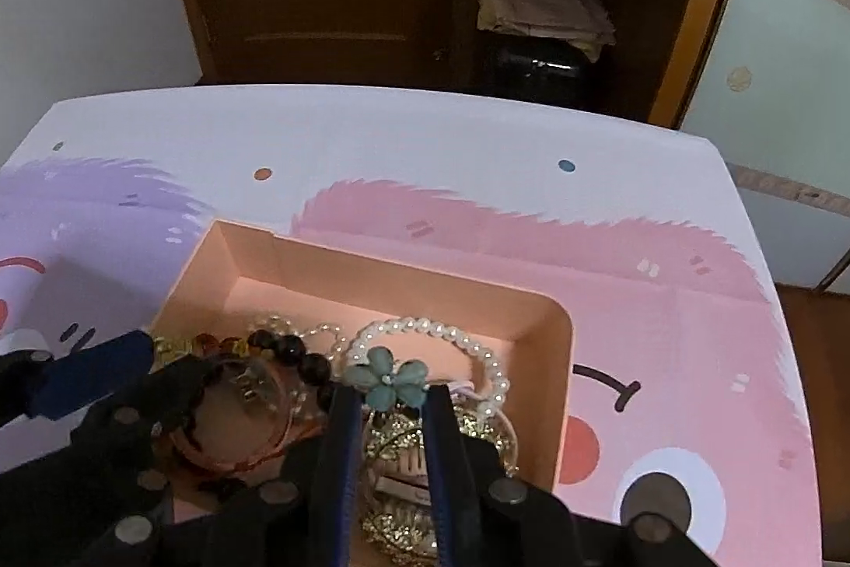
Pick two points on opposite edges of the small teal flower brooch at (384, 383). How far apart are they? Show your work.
Actual span ≈ 1.5 cm
Opposite edges: (375, 410), (394, 358)
Apparent span = √((394 − 375)² + (410 − 358)²) = 55 px
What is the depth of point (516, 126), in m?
0.341
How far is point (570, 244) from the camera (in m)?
0.275
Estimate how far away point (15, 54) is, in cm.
70.2
